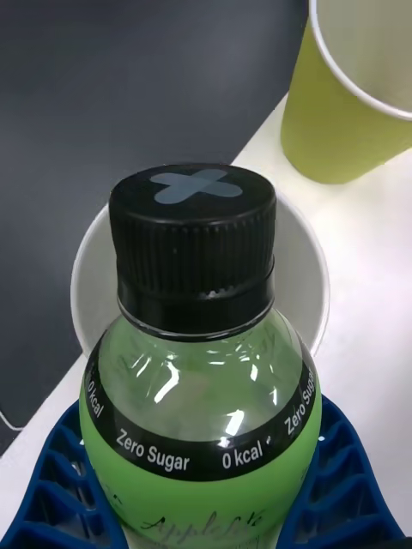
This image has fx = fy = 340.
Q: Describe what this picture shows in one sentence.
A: A green bottle with a black cap sits between blue gripper fingers, with a white round container behind it and a yellow-green cup at the upper right.
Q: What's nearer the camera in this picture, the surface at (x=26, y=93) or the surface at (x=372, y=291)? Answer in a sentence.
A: That's the surface at (x=372, y=291).
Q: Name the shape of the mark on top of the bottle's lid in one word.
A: Cross
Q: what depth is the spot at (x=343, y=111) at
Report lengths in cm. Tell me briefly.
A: About 31.4 cm.
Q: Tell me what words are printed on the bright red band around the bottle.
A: The band is black, not red, and it reads "Zero Sugar" and "0 kcal".
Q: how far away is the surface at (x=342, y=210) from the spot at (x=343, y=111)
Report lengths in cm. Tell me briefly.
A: Around 22.2 cm, point to point.
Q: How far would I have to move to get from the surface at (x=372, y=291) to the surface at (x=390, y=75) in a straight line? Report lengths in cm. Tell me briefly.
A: Somewhere around 29.8 cm.
